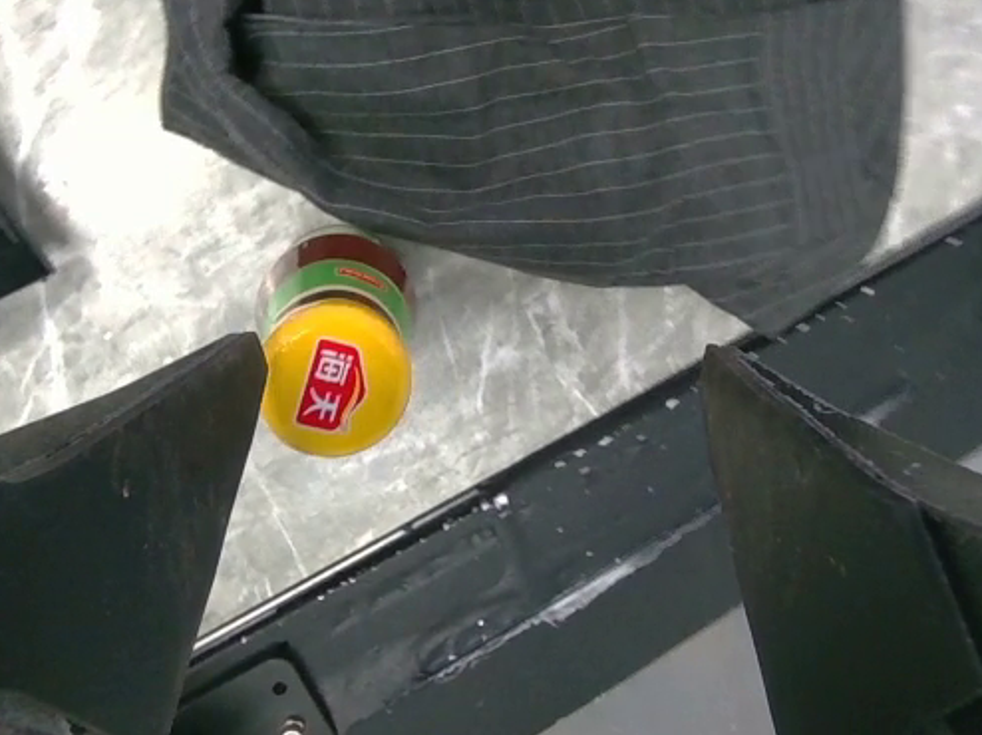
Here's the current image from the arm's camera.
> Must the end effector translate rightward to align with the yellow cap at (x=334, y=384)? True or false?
false
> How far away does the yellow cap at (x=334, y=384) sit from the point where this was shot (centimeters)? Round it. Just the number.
16
